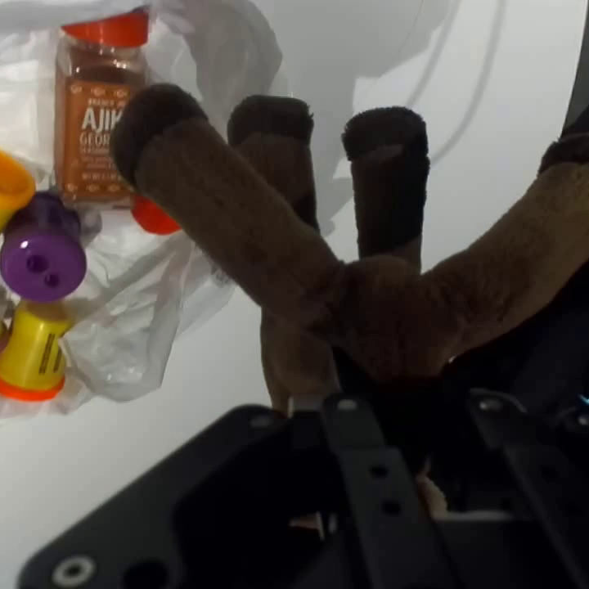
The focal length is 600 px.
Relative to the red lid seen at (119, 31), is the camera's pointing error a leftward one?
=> No.
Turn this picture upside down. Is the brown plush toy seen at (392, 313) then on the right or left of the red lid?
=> Left.
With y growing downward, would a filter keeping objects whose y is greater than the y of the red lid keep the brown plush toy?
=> Yes.
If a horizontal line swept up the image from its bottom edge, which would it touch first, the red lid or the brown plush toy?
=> The brown plush toy.
